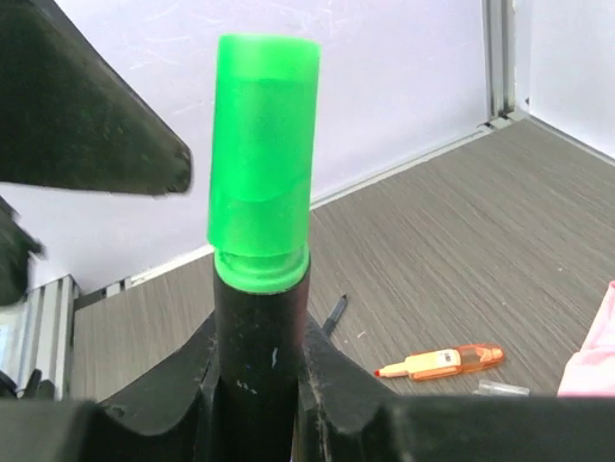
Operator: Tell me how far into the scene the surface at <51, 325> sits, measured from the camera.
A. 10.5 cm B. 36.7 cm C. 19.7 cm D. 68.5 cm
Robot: D
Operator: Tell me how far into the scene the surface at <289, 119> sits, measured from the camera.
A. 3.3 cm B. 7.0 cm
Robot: B
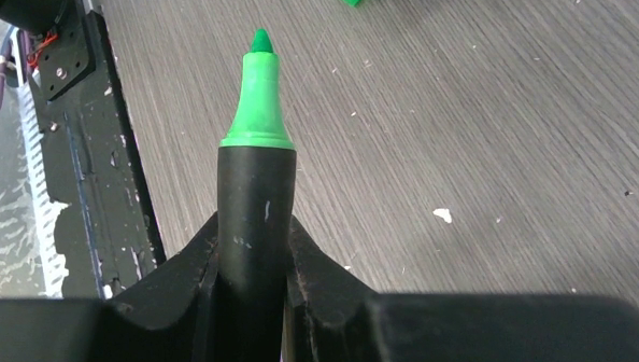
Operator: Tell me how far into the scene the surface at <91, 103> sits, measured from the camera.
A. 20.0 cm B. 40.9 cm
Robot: B
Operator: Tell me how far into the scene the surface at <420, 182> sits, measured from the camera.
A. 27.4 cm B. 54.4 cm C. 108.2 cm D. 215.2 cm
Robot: A
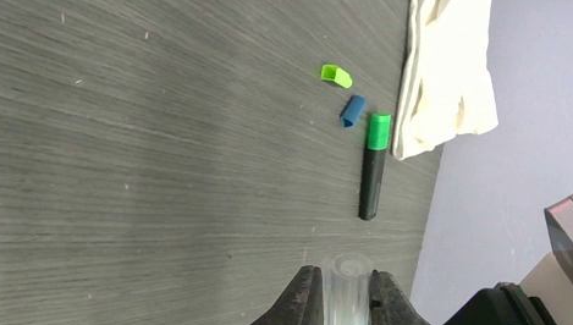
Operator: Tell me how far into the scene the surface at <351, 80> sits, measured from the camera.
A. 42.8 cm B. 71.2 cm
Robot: A
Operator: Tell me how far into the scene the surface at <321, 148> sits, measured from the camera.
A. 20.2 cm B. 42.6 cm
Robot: B
